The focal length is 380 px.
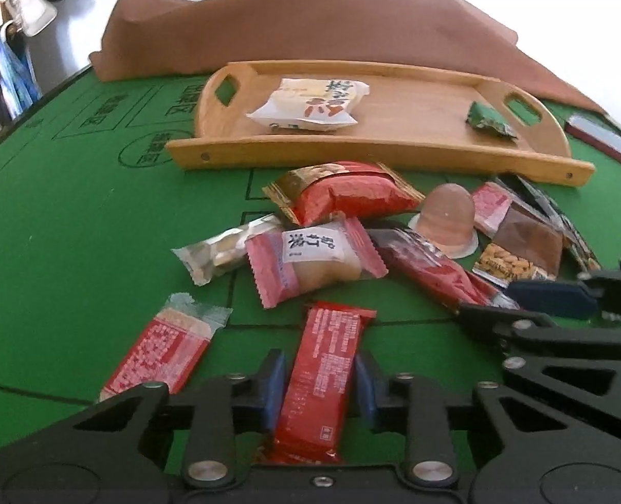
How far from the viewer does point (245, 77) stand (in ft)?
1.42

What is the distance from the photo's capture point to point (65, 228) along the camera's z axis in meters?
0.26

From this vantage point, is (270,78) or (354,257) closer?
(354,257)

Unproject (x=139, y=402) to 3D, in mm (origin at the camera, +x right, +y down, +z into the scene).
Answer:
(-44, 37, 85)

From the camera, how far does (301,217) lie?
22.0 cm

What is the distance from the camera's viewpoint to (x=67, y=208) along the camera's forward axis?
27.5 centimetres

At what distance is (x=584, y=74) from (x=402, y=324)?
4.204 ft

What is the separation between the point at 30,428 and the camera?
14.0 cm

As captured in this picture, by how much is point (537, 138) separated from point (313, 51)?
0.34 meters

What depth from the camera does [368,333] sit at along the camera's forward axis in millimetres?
190

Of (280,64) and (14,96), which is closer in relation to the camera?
(280,64)

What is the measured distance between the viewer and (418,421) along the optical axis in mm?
75

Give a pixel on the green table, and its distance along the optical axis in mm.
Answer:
(42, 252), 236 mm

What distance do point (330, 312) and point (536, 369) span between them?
3.78 inches

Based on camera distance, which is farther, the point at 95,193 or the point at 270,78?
the point at 270,78

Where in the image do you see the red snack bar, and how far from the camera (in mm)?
(325,370), 148 mm

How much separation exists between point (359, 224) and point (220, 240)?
8.3 cm

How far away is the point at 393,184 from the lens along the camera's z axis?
24.3 cm

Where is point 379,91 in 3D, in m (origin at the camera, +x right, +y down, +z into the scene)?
(0.082, -0.194, 0.428)
